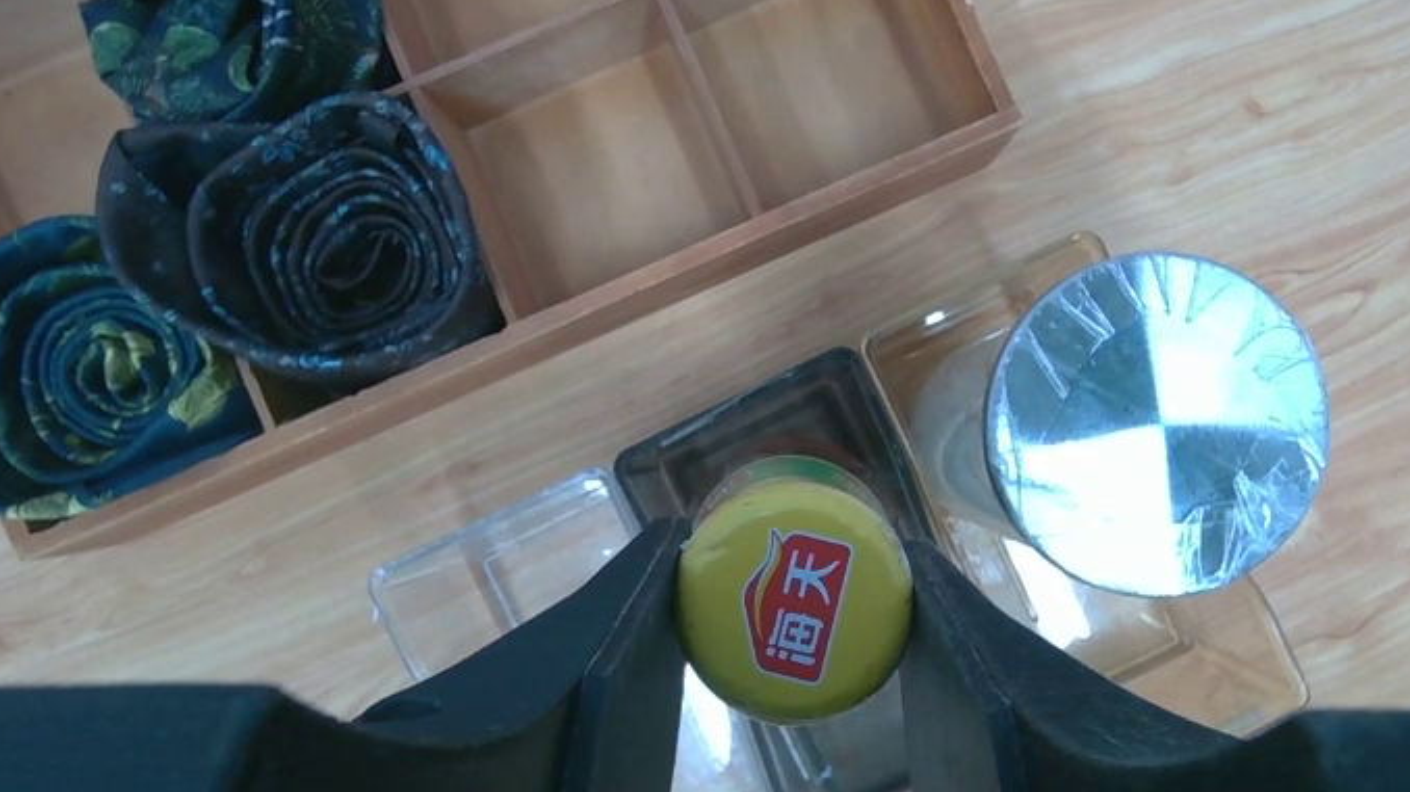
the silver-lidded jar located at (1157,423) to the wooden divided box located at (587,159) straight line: 9 in
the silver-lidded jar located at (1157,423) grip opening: 3 in
